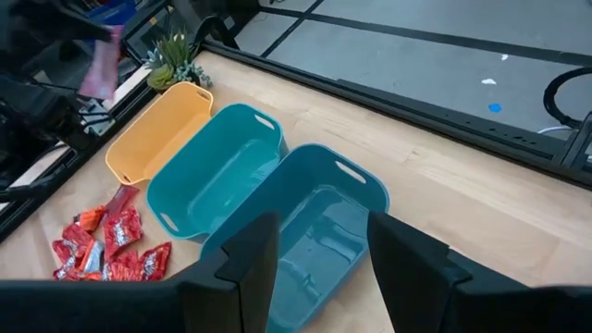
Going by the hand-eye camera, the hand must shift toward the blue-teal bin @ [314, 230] down.
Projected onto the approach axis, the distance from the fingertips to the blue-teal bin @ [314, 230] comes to 240 millimeters.
